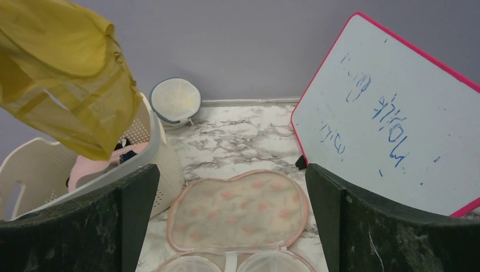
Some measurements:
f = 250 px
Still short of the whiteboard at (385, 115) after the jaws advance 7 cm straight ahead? yep
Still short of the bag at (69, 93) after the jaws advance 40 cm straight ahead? nope
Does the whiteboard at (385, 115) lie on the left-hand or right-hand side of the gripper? Should be right.
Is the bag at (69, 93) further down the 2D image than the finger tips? Nope.
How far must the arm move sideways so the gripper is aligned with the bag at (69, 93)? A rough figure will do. Close to 23 cm to the left.
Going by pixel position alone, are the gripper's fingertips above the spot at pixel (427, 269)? Yep.
